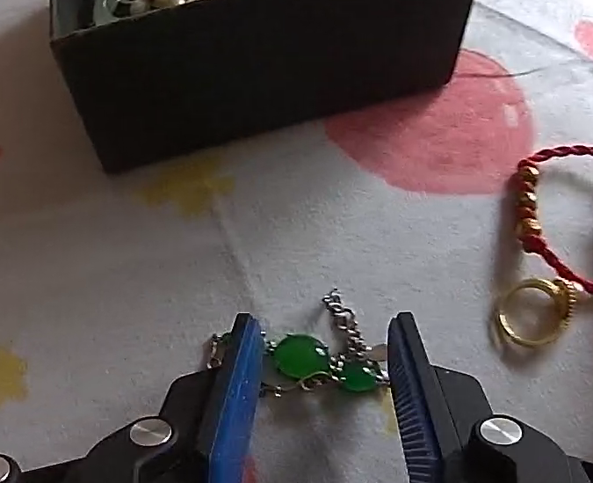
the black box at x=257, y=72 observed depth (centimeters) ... 15.0
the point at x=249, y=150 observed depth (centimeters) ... 17.2
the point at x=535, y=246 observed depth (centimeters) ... 14.8
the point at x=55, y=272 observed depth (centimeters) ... 14.9
